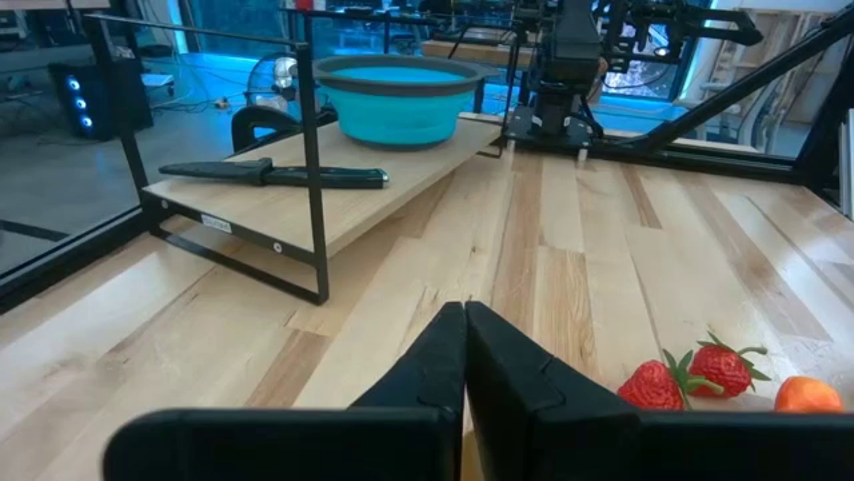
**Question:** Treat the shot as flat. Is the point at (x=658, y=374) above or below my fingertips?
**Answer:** The point at (x=658, y=374) appears below the fingertips in the shot.

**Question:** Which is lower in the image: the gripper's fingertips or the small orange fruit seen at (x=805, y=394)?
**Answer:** In the image, the small orange fruit seen at (x=805, y=394) appears lower than the gripper's fingertips.

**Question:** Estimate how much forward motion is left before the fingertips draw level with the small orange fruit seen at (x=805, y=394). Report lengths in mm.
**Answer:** The small orange fruit seen at (x=805, y=394): 104 mm.

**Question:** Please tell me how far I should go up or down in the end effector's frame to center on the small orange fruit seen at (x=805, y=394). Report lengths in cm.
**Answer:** It's 10.8 cm down in the gripper's frame.

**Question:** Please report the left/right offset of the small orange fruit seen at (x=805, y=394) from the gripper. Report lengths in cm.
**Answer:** Best guess: 20.3 cm to the right.

